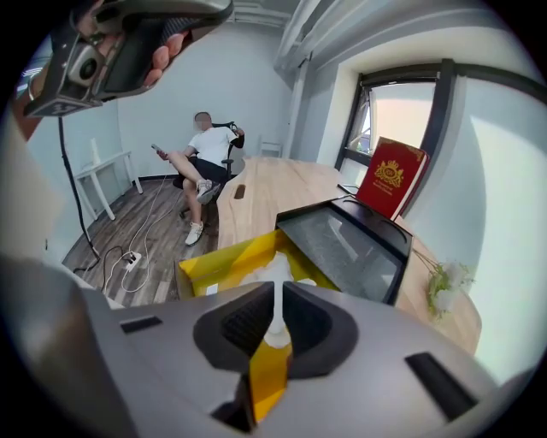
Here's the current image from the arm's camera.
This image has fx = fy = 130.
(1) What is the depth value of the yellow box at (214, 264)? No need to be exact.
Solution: 17 cm.
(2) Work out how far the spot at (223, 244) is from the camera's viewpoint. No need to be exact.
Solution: 24 cm.
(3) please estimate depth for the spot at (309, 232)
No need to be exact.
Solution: 21 cm.
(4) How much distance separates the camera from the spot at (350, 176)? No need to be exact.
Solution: 125 cm.
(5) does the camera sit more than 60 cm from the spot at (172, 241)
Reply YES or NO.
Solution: YES.
